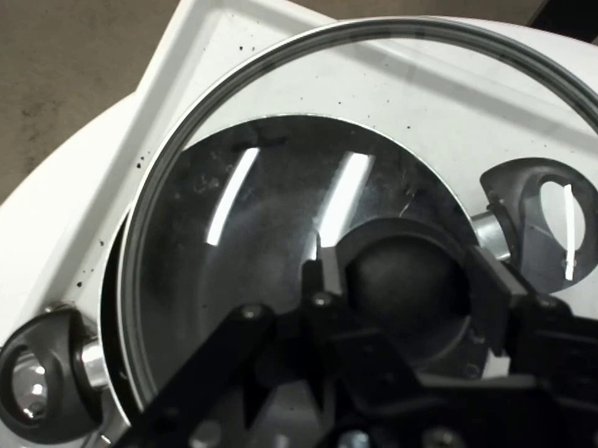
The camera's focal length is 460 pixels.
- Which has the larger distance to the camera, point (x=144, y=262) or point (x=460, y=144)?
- point (x=460, y=144)
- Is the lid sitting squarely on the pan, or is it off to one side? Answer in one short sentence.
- The lid is off to one side, not lined up with the pan.
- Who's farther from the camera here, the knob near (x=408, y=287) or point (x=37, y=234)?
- point (x=37, y=234)
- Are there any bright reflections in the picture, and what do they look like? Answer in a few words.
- Yes, bright white streaks of light.
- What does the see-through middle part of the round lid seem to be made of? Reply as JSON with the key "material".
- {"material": "glass"}
